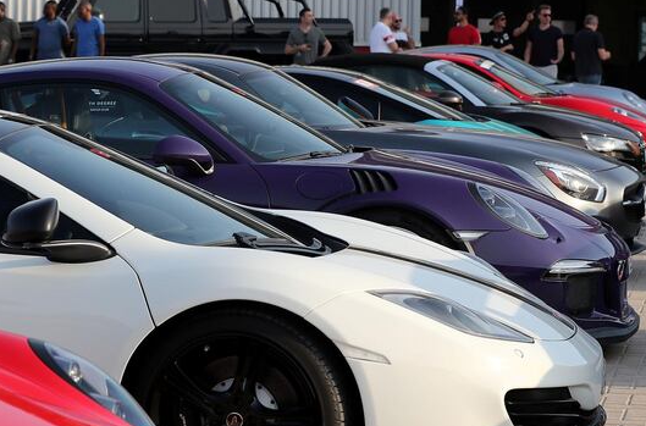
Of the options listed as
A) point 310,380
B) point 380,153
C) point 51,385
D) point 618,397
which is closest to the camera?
point 51,385

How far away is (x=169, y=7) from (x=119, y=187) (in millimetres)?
16814

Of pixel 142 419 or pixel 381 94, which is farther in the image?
pixel 381 94

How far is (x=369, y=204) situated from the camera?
296 inches

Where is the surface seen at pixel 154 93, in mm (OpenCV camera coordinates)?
(-837, -595, 7724)

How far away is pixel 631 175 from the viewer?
10350 mm

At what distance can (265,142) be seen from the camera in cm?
792

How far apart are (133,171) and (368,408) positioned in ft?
4.58

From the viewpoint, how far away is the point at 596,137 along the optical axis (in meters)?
14.2

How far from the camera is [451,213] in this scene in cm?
745

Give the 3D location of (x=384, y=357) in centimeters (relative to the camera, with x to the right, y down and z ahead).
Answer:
(19, 44, 478)

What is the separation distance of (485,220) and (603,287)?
0.65 m

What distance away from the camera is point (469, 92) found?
14305mm

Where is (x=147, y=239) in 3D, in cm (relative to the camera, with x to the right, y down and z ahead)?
(-57, 9, 502)

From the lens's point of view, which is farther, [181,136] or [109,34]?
[109,34]

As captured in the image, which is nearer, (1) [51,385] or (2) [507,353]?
(1) [51,385]

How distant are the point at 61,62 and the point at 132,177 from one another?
2.74m

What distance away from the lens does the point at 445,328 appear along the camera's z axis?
4.89 metres

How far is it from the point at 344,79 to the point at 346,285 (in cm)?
705

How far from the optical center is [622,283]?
7.58m

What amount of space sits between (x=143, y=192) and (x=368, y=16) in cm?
2371

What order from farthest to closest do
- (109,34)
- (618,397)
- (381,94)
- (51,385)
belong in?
(109,34)
(381,94)
(618,397)
(51,385)

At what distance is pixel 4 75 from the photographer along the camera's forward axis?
787cm
